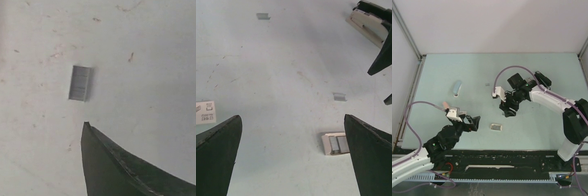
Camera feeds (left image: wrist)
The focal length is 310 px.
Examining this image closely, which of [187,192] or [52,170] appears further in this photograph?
[52,170]

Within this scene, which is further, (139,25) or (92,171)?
(139,25)

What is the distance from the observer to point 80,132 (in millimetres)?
246

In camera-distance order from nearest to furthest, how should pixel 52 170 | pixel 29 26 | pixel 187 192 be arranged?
pixel 187 192, pixel 29 26, pixel 52 170

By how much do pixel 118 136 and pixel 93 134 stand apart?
12.5 cm

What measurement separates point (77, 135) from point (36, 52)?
0.072m

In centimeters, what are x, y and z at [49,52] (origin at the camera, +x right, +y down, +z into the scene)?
(-3.6, -3.4, 23.0)

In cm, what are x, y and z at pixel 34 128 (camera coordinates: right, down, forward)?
(-5.0, 2.4, 24.1)

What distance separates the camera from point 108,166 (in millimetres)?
102

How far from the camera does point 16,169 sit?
0.246 meters

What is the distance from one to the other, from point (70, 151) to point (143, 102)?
2.64 inches

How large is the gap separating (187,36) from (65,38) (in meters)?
0.087

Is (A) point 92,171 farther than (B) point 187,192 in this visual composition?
Yes

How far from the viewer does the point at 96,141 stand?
4.73 inches

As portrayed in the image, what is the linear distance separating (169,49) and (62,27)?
0.079m

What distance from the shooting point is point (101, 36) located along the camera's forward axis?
232mm

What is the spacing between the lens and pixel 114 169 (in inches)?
3.75

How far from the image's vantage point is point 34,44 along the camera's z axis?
227 millimetres

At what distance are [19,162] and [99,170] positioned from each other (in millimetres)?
149

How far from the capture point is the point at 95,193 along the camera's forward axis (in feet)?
0.398

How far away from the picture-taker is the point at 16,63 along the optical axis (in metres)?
0.229

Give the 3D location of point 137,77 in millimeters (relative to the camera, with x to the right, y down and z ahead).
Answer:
(28, -15, 241)

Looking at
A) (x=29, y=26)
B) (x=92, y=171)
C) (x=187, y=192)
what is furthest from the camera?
(x=29, y=26)
